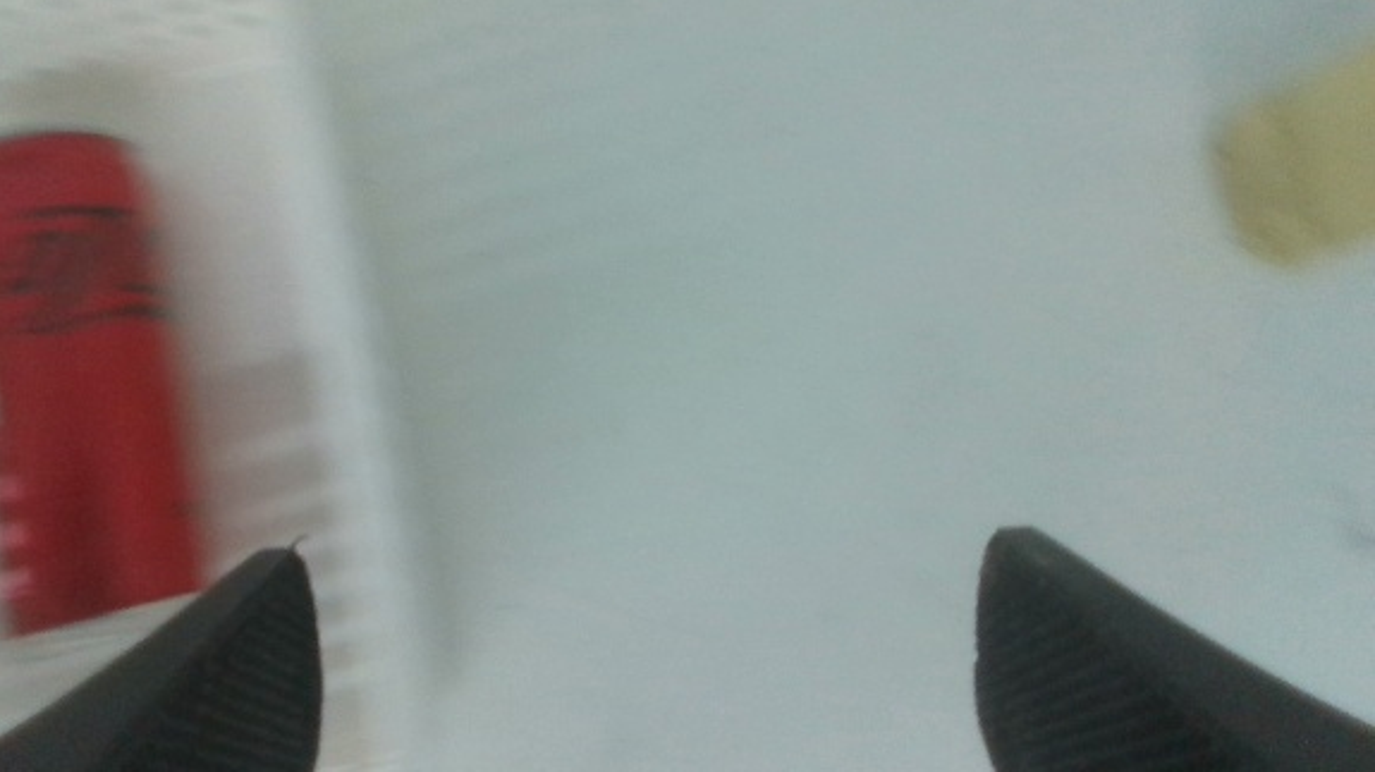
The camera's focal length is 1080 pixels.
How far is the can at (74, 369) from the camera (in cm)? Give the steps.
Physical span: about 14.2 cm
Endpoints: (45, 134), (105, 613)
Apparent span = sqrt((105 - 45)^2 + (613 - 134)^2) = 483 px
Distance from the camera = focal length * physical span / apparent span = 1080 * 14.2 / 483 = 31.8 cm
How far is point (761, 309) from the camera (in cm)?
37.4
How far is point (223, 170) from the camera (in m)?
0.364
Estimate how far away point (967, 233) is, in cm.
37.8
